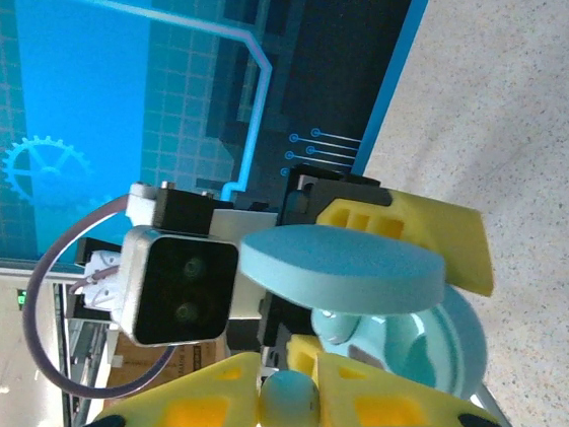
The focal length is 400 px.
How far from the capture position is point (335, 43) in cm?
69.7

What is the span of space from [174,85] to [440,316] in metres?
0.679

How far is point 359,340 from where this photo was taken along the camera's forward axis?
0.385ft

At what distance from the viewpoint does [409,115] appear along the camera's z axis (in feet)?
2.029

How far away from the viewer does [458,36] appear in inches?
20.75

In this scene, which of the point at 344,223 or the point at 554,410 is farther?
the point at 554,410

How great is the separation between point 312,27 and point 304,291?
0.682 metres

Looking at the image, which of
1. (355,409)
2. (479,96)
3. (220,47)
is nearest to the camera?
(355,409)

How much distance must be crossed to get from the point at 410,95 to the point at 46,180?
0.660 m

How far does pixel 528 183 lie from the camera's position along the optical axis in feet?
1.281

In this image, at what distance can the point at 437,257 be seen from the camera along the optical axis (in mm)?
94

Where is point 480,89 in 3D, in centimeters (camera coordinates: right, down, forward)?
(23.3, -14.7, 47.5)

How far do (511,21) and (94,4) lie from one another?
0.576 m

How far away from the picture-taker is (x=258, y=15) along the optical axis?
2.148 feet

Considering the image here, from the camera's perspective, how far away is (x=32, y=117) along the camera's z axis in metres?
0.675

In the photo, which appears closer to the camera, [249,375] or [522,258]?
[249,375]

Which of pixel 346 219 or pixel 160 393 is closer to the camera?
pixel 160 393

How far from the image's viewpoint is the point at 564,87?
0.368m

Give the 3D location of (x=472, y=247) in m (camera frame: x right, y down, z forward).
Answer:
(0.056, 0.010, 0.118)

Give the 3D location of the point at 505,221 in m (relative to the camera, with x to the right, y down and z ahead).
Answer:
(0.230, 0.009, 0.411)

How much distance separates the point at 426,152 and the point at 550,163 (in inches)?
8.00

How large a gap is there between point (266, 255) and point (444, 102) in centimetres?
52.0

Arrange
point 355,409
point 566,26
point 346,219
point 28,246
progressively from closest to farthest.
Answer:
1. point 355,409
2. point 346,219
3. point 566,26
4. point 28,246
